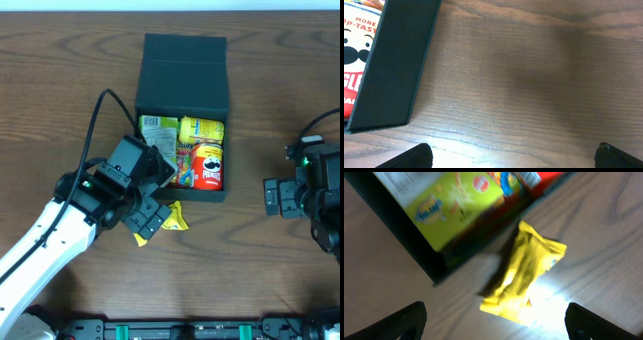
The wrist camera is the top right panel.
What lateral offset separates the container at (x=396, y=63) from the gripper's fingertips? left by 11.4 centimeters
Teleop check — nudging the hand 5 centimeters forward, would it still be short of the container at (x=396, y=63)? yes
How far above or below the gripper's pointing line does the container at (x=396, y=63) sit in the in-hand camera? up by 2.9 centimeters
